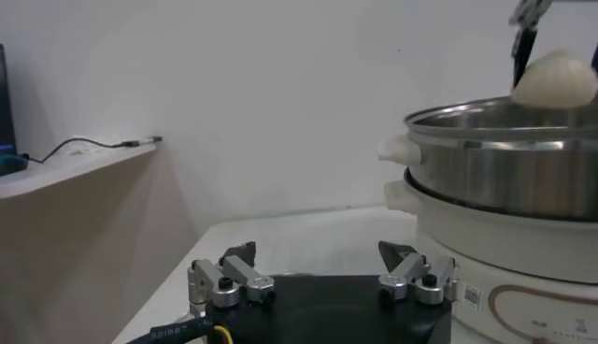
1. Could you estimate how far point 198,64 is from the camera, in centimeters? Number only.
66.2
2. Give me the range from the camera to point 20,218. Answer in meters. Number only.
0.806
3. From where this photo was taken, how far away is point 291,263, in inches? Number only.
20.2
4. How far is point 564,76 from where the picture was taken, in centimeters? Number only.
30.9
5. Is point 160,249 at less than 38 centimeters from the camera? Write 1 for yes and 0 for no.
0
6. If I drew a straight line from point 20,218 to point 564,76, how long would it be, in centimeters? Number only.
115.1
